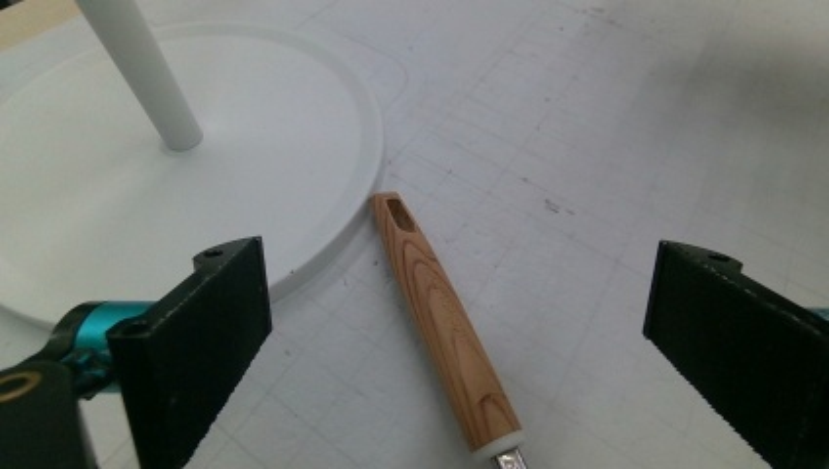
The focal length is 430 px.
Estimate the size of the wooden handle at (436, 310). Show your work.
True span ≈ 11.5 cm
Opposite edges: (382, 194), (496, 439)
Apparent span = √((496 − 382)² + (439 − 194)²) = 270 px
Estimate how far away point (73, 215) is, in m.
0.191
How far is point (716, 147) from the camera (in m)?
0.250
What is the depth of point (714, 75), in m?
0.287
